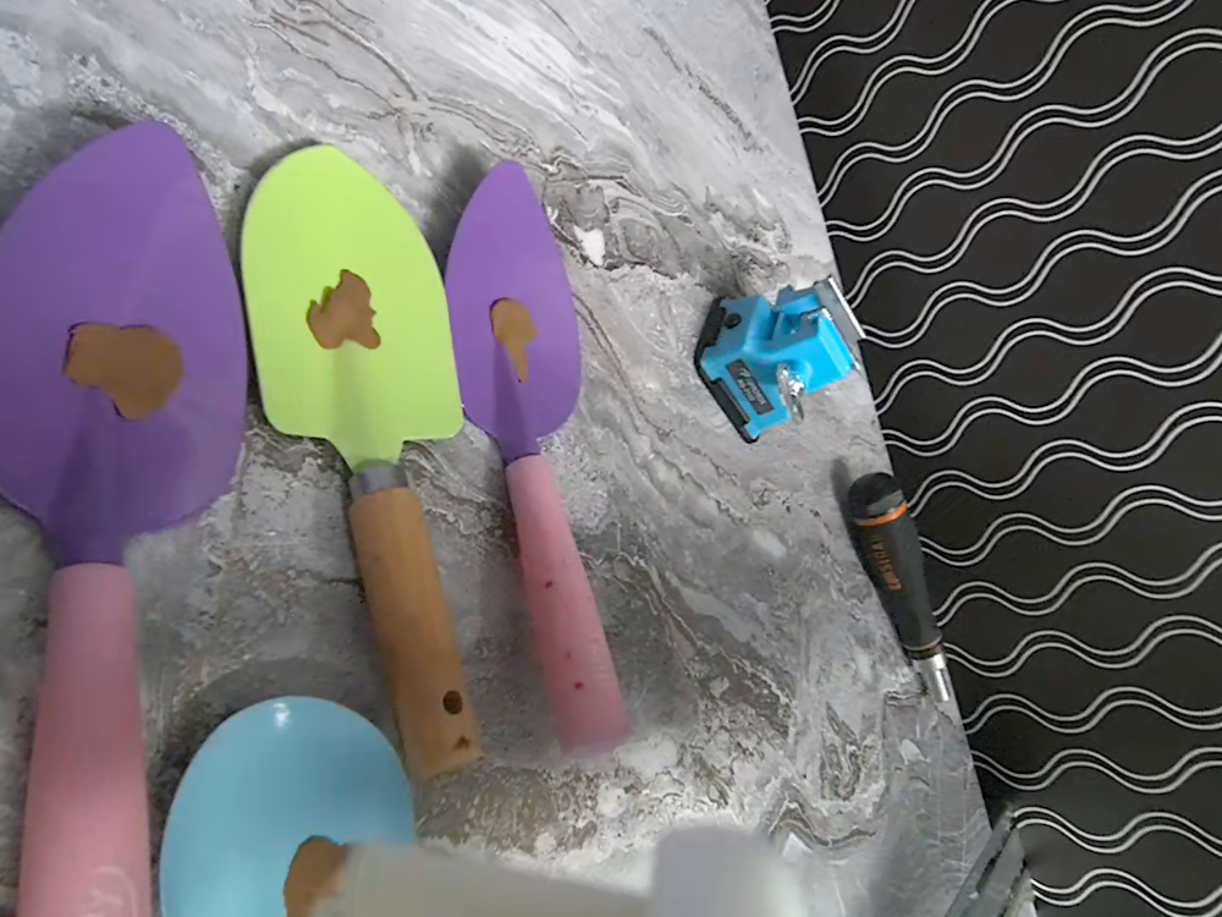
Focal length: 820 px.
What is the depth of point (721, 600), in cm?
40.9
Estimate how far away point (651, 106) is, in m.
0.46
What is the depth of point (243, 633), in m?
0.23
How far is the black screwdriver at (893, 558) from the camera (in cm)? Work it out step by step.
Physical size ≈ 17.1 cm
Edges: (863, 475), (948, 707)
Size in the image = √((948 - 863)² + (707 - 475)²) = 247 px
Distance = focal length × physical size / size in the image = 820 × 17.1 / 247 = 56.8 cm
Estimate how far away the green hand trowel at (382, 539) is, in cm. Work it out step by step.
Physical size ≈ 19.5 cm
Edges: (322, 147), (419, 779)
Size in the image = √((419 - 322)² + (779 - 147)²) = 639 px
Distance = focal length × physical size / size in the image = 820 × 19.5 / 639 = 25.0 cm
